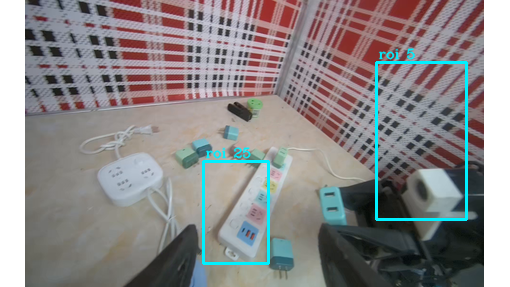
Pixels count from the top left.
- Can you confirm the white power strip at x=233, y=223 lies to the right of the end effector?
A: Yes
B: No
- B: No
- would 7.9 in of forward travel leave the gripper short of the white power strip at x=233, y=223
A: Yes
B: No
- B: No
